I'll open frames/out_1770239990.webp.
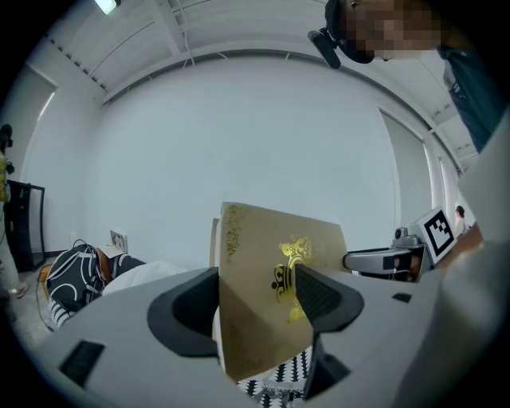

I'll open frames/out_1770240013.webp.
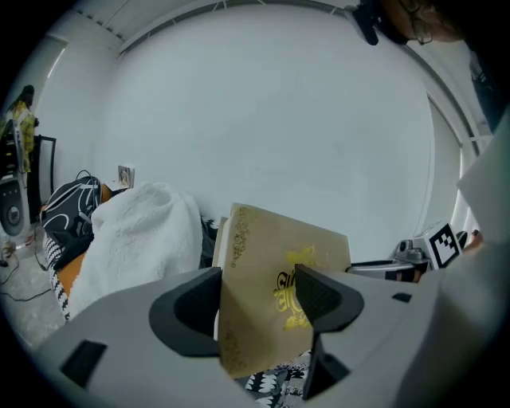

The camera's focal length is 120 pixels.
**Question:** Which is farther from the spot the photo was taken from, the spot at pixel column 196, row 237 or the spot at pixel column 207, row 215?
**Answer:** The spot at pixel column 207, row 215

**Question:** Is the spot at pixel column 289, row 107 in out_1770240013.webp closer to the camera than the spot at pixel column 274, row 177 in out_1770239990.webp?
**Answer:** Yes

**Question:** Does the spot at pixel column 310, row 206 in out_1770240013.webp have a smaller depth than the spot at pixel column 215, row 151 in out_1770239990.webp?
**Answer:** Yes

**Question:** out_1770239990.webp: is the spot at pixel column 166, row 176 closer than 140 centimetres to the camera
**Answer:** Yes

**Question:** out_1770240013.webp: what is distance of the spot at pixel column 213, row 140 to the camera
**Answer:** 51.4 centimetres

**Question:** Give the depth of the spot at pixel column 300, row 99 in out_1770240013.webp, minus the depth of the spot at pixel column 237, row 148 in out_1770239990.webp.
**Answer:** -21.6 centimetres

